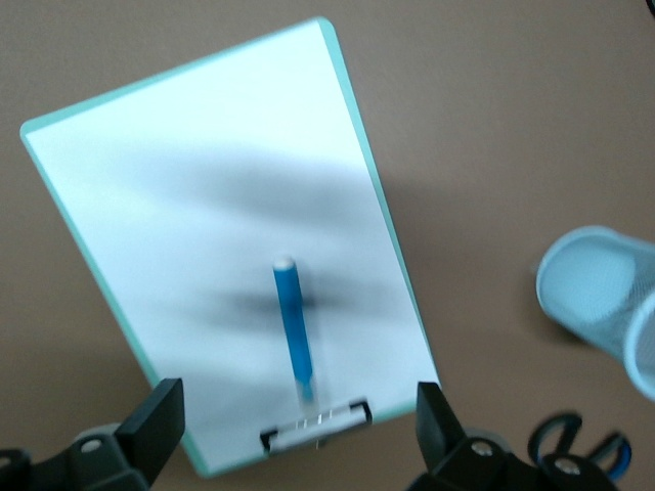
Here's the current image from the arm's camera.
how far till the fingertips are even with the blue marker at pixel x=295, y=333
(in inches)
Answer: The blue marker at pixel x=295, y=333: 5.4 in.
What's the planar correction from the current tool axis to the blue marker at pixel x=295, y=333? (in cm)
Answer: To line the gripper up with the blue marker at pixel x=295, y=333 in its own frame, it should move 1.5 cm left and 2.3 cm down.
